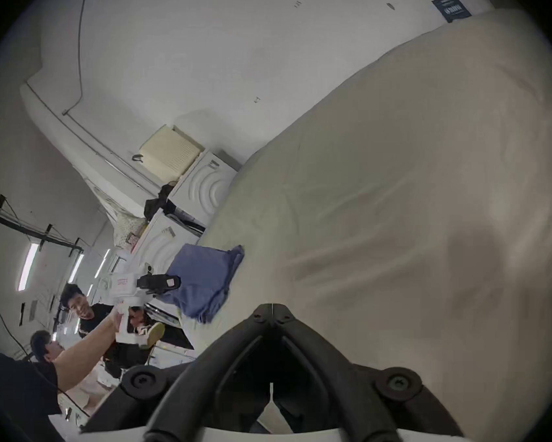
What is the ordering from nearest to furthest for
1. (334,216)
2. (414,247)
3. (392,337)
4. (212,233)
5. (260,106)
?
(392,337), (414,247), (334,216), (212,233), (260,106)

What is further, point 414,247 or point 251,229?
point 251,229

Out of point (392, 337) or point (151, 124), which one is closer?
point (392, 337)

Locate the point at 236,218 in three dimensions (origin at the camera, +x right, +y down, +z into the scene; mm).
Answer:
(-130, -7, 611)

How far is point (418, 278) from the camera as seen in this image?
0.111 m

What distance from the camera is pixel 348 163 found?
0.277 meters

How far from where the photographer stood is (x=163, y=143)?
51.90 inches

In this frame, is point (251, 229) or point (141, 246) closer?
point (251, 229)

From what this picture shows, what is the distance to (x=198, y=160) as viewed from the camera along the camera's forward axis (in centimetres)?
134.1

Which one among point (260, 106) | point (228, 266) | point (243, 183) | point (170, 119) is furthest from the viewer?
point (170, 119)

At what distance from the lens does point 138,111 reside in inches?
53.69

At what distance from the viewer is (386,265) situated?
14.1cm

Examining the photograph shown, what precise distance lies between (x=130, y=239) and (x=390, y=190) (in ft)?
4.596

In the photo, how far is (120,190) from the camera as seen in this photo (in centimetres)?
159.2

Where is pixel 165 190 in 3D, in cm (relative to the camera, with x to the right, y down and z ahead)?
(-95.7, -27.2, 140.9)

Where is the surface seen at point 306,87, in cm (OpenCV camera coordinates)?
(17.3, -75.4, 86.7)

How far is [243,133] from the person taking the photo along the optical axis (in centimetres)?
131.6

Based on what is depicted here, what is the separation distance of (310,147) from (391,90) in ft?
0.833

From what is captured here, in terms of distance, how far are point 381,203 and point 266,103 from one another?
114.3cm

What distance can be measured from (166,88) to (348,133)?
1.573 meters

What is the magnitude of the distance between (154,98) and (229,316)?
6.114ft

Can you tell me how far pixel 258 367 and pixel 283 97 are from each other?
1.216 m

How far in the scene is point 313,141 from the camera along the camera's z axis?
0.475 m
